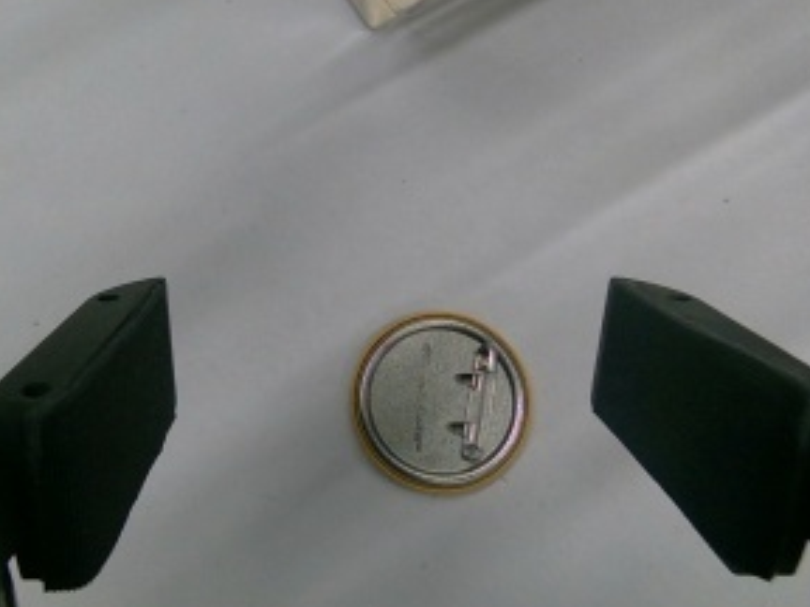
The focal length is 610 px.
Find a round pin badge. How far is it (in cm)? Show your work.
Location: (440, 383)
Edge pixels: (440, 316), (440, 490)
Size in the image = 490 - 316 = 174 px
True size ≈ 4.3 cm
Depth = focal length * true size / size in the image = 610 * 4.3 / 174 = 15.1 cm
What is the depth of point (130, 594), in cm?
14.5
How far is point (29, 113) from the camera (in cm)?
17.2
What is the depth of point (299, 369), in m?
0.16
